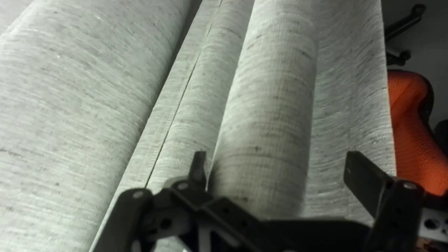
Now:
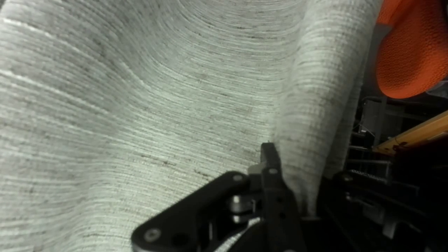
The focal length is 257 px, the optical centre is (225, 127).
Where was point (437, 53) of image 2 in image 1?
[435, 167]
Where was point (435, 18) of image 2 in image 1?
[422, 135]
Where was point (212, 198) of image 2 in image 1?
on the gripper
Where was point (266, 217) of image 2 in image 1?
on the gripper
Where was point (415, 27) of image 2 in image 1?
[407, 142]
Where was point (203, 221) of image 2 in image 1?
on the gripper
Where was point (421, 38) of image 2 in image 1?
[415, 153]
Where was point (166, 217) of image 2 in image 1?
on the gripper
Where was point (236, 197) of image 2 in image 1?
on the gripper
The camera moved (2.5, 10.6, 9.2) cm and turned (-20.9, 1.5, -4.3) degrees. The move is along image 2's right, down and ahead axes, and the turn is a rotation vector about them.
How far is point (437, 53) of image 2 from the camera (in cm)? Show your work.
Match in image 1: (435, 167)
Lens distortion: small
Corrected for the turn = (435, 167) rotated by (20.9, -1.5, 4.3) degrees = (424, 88)
Shift in y = 88 - 53 = 35 px
Pixels from centre = 88 - 127 = -39 px
Depth = (focal length * move down - pixels from centre * move ahead) / shift = (257 * 10.6 - (-39) * 9.2) / 35 = (2724.2 - (-358.8)) / 35 = 3083 / 35 = 88.1 cm
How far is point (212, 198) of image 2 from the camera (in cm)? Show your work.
Match in image 1: it moves with the camera, so can't triangulate
Estimated depth ≈ 10.5 cm
